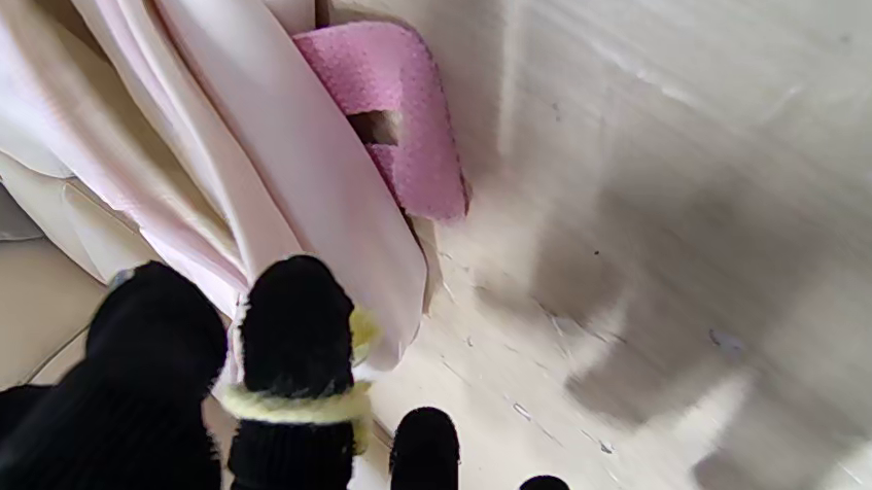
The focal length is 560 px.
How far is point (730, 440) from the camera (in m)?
0.136
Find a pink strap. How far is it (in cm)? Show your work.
Position in the image: (406, 111)
Endpoints: (347, 23), (467, 209)
Size in the image = sqrt((467 - 347)**2 + (209 - 23)**2) = 221 px
Actual size ~ 5.8 cm
Distance from the camera = focal length * actual size / size in the image = 560 * 5.8 / 221 = 14.7 cm
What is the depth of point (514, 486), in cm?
32.4
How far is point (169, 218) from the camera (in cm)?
17.8
